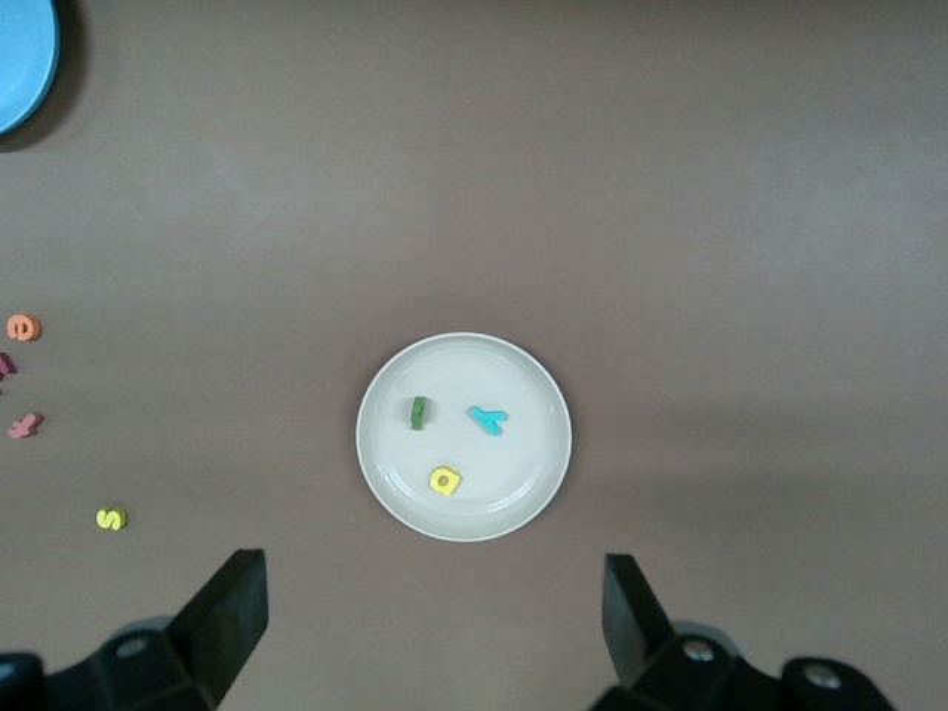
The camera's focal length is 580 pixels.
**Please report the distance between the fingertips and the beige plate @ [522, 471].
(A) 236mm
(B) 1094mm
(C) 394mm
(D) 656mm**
(C)

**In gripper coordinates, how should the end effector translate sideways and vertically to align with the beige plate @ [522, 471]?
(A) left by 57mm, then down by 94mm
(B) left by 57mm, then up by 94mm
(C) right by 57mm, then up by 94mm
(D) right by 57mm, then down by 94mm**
(D)

